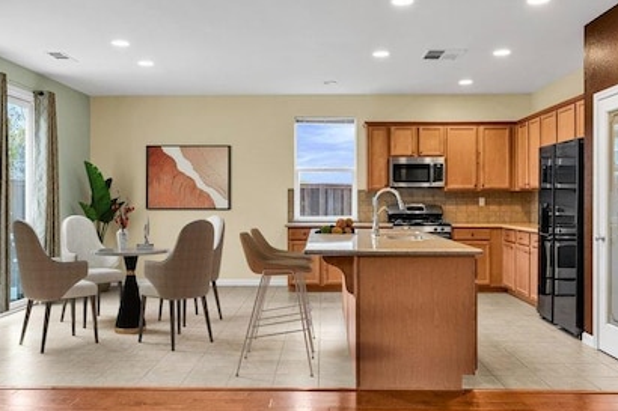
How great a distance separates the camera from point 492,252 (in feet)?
24.2

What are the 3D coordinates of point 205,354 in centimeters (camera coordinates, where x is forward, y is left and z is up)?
(444, 79, -113)

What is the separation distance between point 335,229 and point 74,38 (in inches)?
113

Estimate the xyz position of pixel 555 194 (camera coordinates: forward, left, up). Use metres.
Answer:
(5.37, -2.29, 0.10)

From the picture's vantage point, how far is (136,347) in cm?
468

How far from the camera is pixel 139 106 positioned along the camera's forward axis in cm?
799

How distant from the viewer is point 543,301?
18.6 feet

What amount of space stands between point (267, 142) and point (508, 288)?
3.67m

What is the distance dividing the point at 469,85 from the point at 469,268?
14.0 ft

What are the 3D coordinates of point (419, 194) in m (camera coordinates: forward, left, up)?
(7.92, -1.52, 0.15)

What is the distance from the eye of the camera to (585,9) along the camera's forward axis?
4.34 metres

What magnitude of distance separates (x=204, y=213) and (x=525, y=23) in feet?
15.9

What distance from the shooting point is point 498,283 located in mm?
7355

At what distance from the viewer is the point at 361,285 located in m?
3.56

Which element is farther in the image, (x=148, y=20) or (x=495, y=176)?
(x=495, y=176)

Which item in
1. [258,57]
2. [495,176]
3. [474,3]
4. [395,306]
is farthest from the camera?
[495,176]

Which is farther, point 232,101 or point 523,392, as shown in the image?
point 232,101

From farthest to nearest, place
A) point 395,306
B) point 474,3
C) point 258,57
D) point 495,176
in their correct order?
point 495,176 > point 258,57 > point 474,3 > point 395,306

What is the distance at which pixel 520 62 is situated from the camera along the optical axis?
19.8 ft

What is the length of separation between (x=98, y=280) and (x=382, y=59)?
3.50 meters

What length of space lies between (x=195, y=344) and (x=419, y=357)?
2.00 meters

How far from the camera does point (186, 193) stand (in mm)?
7976
